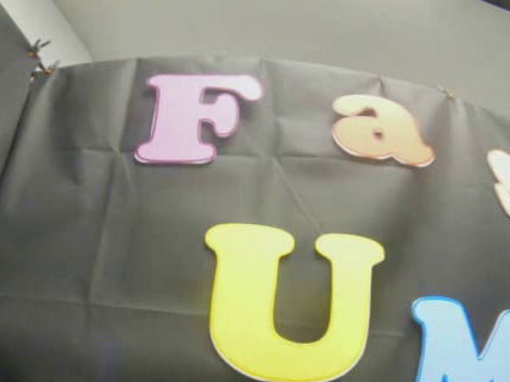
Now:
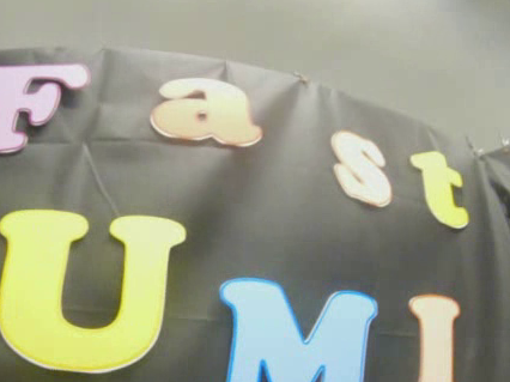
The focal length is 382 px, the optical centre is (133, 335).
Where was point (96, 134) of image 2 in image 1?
[283, 149]
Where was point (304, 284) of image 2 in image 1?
[479, 302]
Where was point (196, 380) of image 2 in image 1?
out of view
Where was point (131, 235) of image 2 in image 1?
[336, 252]
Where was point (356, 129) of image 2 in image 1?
[504, 147]
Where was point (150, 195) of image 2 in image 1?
[345, 213]
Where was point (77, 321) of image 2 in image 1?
[288, 335]
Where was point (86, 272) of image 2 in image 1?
[295, 287]
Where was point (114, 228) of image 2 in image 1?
[319, 245]
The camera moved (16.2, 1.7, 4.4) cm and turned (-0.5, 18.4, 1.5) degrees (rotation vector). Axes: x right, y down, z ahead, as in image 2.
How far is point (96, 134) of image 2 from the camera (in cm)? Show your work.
In image 1: (283, 149)
Lens distortion: too large to triangulate
Estimated depth ≈ 72.5 cm
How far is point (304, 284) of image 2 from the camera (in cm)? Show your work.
In image 1: (479, 302)
Lens distortion: too large to triangulate
Estimated depth ≈ 70.0 cm
